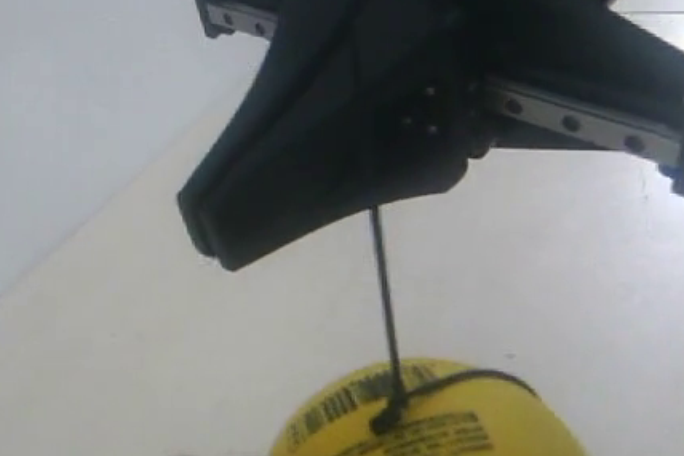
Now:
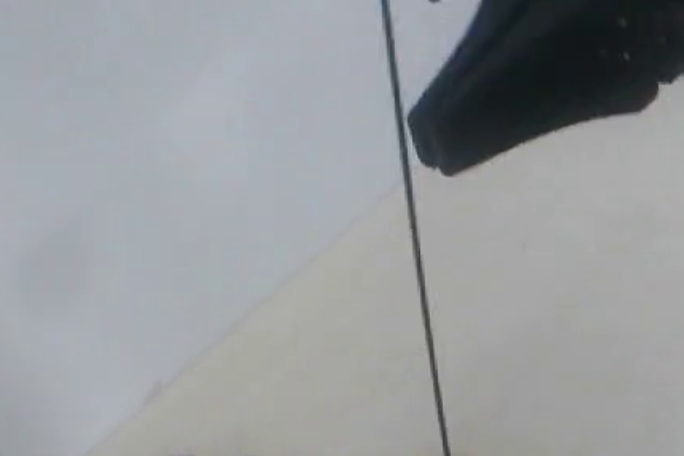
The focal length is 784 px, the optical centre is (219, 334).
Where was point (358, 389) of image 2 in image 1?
[188, 310]
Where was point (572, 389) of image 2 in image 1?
[407, 290]
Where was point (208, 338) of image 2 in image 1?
[18, 269]
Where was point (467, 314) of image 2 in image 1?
hidden
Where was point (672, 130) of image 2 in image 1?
hidden
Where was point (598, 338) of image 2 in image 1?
[429, 237]
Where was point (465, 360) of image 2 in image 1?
[299, 271]
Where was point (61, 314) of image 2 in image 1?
out of view
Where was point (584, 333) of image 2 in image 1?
[415, 233]
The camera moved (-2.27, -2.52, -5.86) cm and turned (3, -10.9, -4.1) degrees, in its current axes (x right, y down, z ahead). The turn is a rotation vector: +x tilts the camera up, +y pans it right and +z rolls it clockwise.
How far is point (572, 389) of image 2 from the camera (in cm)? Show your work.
In image 1: (407, 290)
Lens distortion: small
With the camera's turn undone = (407, 290) rotated by (-3, 10.9, 4.1) degrees = (575, 350)
Disparity in y = 350 − 389 = -39 px
Pixels from centre = 350 − 334 = 16 px
Depth = (focal length × move down − pixels from centre × move ahead) ÷ disparity = (784 × (-2.52) − 16 × (-5.86)) ÷ (-39) = (-1975.68 − (-93.76)) ÷ (-39) = -1881.92 ÷ (-39) = 48.3 cm
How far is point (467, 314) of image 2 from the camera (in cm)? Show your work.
In image 1: hidden, so can't triangulate
Depth ≈ 57.7 cm
